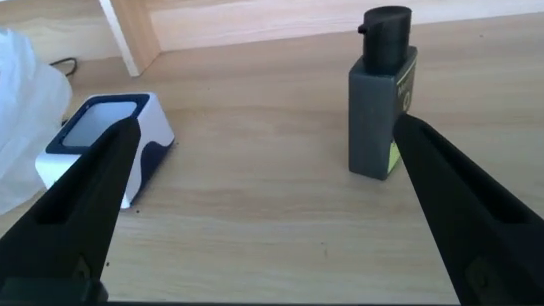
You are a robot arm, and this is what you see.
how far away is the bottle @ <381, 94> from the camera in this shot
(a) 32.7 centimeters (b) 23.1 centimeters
b
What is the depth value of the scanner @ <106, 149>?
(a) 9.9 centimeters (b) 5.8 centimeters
a
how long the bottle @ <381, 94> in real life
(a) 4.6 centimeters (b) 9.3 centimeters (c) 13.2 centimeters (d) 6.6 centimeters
c
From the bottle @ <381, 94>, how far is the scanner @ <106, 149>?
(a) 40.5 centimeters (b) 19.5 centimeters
b
